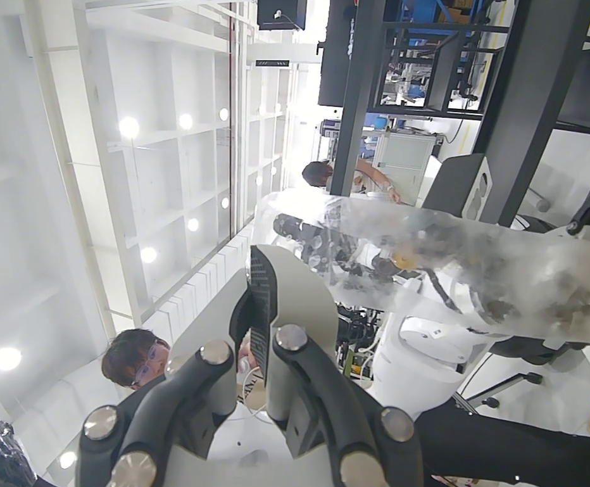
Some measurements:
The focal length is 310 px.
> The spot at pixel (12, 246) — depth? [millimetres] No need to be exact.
2749
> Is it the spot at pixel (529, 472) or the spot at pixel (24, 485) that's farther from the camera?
spot at pixel (529, 472)
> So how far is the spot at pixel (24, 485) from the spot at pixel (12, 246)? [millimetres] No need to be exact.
3525
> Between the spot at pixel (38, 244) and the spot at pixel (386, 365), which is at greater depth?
spot at pixel (38, 244)
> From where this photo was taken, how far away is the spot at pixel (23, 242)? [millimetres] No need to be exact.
2838
